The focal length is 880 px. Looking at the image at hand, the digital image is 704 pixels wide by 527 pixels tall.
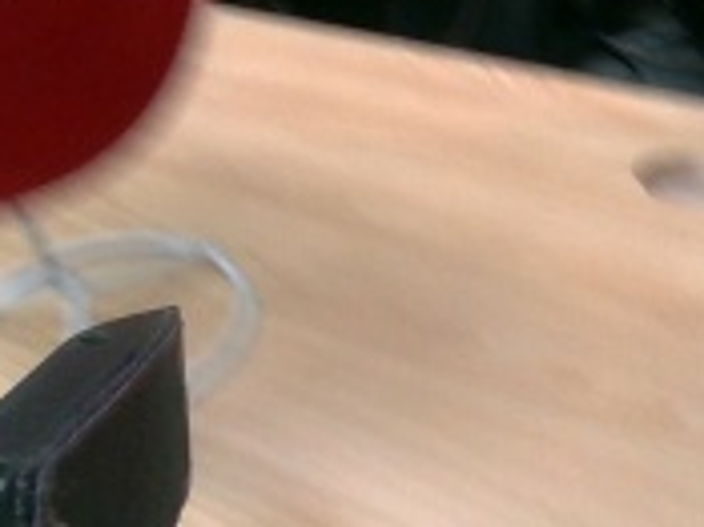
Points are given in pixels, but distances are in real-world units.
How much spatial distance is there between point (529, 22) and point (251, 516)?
1606 mm

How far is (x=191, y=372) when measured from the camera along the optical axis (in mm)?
375

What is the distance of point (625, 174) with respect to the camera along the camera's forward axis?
0.46 metres

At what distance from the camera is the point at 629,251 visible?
40.3cm

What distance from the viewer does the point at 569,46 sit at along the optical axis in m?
1.92

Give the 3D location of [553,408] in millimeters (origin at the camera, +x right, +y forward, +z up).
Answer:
(77, 328, -56)

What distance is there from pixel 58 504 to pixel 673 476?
0.879 ft

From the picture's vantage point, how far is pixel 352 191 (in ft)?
1.58

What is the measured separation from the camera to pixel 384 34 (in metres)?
1.85

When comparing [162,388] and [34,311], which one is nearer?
[162,388]

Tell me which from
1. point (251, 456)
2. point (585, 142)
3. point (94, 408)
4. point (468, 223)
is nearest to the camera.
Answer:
point (94, 408)

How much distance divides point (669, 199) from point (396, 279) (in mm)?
149

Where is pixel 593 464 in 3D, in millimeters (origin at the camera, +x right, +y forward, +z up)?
(86, 303, -72)

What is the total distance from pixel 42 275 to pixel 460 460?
243 millimetres

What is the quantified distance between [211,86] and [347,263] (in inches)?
9.86

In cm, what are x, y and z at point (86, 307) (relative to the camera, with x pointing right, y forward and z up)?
(-12.4, 42.3, -2.2)

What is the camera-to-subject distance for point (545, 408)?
32.8cm

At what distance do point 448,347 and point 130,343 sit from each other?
0.929 feet

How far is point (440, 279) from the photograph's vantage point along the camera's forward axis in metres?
0.41

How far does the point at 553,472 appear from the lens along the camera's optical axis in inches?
11.90

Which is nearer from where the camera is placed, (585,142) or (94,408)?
(94,408)

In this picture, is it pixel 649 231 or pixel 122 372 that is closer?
pixel 122 372

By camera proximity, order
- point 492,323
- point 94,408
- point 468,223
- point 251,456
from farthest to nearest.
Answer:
1. point 468,223
2. point 492,323
3. point 251,456
4. point 94,408
